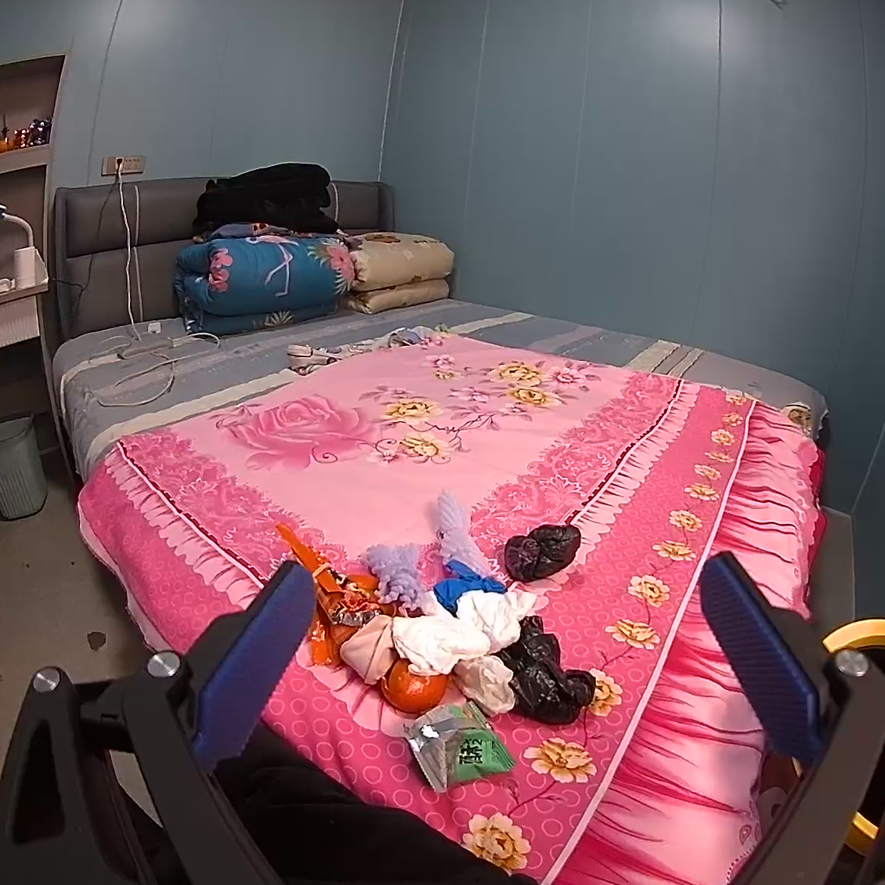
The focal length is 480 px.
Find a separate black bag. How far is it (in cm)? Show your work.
Position in the image: (543, 551)
Edges: (503, 568), (581, 537)
Size in the image = √((581 - 503)² + (568 - 537)²) = 84 px
Real size ≈ 9.4 cm
Depth = focal length × real size / size in the image = 480 × 9.4 / 84 = 53.7 cm
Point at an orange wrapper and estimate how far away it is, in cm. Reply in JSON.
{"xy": [334, 591], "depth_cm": 39.6}
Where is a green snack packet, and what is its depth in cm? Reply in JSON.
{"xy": [464, 744], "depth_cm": 29.4}
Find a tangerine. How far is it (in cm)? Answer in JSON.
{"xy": [415, 687], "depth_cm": 33.9}
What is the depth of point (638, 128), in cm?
165.6
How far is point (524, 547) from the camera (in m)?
0.527
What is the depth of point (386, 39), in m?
2.109
